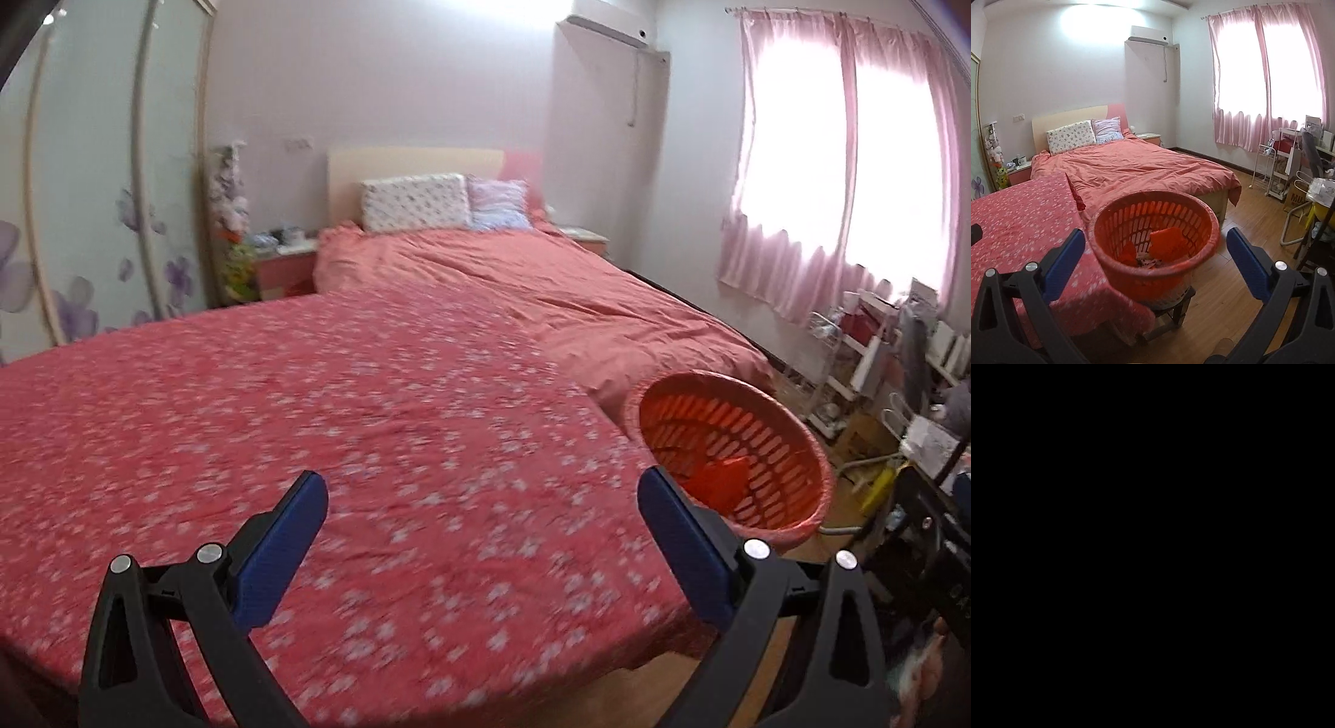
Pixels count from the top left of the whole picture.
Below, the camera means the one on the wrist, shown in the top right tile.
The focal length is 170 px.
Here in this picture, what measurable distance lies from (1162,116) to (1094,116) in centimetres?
137.0

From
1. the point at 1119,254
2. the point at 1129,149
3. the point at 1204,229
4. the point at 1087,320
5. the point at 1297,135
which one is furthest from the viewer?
the point at 1129,149

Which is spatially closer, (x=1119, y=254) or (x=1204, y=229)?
(x=1204, y=229)

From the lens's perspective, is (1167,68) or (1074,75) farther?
(1167,68)

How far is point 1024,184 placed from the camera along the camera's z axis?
1.850 ft

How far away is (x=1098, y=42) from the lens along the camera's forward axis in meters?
2.03

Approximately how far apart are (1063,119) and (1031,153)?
28.61 inches

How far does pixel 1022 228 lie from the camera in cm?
32.4

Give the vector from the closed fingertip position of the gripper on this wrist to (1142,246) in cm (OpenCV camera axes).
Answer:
(-4.0, 16.9, 40.0)

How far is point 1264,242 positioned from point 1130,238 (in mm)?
1184

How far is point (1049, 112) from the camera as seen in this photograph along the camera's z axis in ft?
6.82

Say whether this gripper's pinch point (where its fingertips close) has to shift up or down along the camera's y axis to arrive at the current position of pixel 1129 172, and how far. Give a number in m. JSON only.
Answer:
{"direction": "up", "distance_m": 0.113}

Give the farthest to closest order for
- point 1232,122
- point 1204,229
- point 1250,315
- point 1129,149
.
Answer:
point 1232,122 > point 1129,149 > point 1250,315 > point 1204,229

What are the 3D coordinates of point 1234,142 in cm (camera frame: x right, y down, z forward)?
(123.2, -60.1, 238.2)

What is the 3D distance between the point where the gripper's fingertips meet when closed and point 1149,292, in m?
0.22

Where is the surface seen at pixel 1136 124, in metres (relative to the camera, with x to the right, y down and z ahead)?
(-0.300, -1.022, 2.951)

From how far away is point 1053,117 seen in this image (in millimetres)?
2077

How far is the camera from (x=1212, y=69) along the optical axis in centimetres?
228.6

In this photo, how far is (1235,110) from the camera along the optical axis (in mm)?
2185

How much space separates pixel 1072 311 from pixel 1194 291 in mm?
403

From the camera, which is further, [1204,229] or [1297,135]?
[1297,135]

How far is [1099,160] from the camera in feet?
5.58

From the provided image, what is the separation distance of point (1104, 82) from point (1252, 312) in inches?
126.84

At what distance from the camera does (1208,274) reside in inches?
37.82

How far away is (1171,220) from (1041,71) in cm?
277.0

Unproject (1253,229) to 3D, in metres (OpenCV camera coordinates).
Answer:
(0.874, 0.415, 1.273)

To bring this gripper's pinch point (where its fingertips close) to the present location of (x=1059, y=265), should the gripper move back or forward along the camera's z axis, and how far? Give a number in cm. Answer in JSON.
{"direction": "back", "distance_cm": 5.4}
